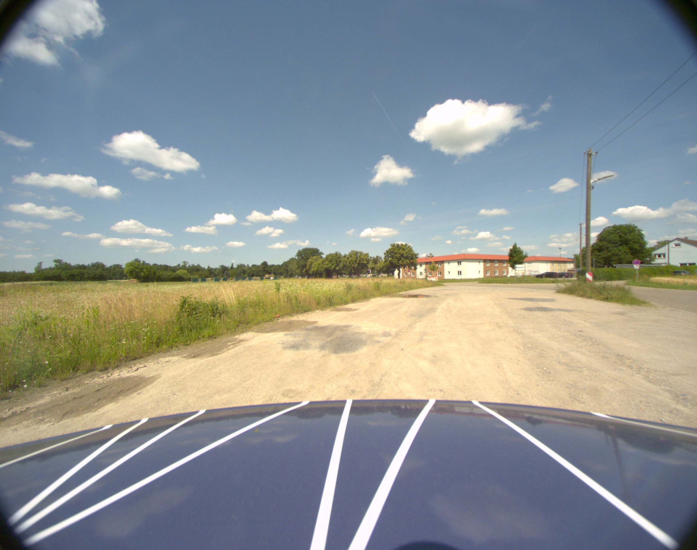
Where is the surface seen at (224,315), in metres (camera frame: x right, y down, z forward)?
(-4.01, 1.19, 7.80)

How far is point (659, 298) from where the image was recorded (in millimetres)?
12064

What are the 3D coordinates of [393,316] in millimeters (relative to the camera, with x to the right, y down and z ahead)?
(1780, 1576, 9945)

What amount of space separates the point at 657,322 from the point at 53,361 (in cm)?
1478

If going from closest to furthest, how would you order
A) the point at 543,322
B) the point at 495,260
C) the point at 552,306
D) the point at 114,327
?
1. the point at 114,327
2. the point at 543,322
3. the point at 552,306
4. the point at 495,260

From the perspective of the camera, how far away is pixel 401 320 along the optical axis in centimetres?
906

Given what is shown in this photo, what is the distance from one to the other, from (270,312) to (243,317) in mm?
1242

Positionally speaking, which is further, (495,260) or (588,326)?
(495,260)

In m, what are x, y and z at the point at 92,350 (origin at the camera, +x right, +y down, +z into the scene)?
(-5.12, 1.45, 4.88)

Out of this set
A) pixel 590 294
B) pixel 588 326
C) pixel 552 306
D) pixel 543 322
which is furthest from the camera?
pixel 590 294

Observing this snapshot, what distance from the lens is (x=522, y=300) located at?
44.7 ft

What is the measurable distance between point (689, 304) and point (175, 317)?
18.6 metres

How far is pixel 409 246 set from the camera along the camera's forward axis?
2379 inches

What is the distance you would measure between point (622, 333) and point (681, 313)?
494 cm

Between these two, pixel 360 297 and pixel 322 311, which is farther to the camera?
pixel 360 297

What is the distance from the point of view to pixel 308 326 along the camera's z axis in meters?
8.47

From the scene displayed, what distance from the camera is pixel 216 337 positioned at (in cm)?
675

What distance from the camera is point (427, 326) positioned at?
7.91 meters

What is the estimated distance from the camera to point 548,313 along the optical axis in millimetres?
9422

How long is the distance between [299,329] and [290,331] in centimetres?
28

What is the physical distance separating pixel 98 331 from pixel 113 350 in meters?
1.15

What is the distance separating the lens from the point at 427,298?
17.5m

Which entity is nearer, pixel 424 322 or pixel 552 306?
pixel 424 322
